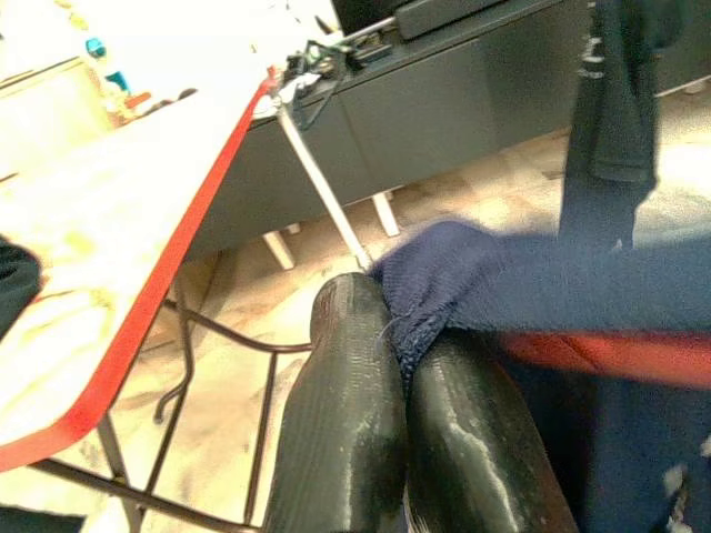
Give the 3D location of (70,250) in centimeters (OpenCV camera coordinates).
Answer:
(-27.4, -1.7, 42.5)

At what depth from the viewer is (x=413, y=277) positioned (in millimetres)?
77

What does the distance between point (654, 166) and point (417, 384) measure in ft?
2.674

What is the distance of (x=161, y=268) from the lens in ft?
1.148

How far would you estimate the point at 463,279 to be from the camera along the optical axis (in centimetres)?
7.2

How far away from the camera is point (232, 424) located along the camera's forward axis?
1033 mm

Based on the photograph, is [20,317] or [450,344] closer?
[450,344]

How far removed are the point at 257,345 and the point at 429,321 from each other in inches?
38.81

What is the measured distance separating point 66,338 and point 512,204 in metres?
1.283

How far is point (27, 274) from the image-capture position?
1.225ft

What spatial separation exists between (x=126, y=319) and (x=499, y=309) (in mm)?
291

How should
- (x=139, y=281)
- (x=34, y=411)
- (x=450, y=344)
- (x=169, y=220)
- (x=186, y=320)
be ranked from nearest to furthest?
1. (x=450, y=344)
2. (x=34, y=411)
3. (x=139, y=281)
4. (x=169, y=220)
5. (x=186, y=320)

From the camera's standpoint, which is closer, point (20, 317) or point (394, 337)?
point (394, 337)

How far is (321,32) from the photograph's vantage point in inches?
52.53

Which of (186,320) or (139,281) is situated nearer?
(139,281)

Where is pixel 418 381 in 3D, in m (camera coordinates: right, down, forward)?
(0.009, 0.016, 0.064)

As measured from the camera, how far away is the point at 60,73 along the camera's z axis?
1189 mm

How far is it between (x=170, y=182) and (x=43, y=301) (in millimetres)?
188

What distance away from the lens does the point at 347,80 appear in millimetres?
1064

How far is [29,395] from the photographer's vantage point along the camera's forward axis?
0.262m

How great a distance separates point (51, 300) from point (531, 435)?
39.7 cm

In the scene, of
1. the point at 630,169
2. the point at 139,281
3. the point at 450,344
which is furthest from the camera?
the point at 630,169

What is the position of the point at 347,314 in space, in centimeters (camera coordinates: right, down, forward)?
(-0.2, 0.7, 7.1)
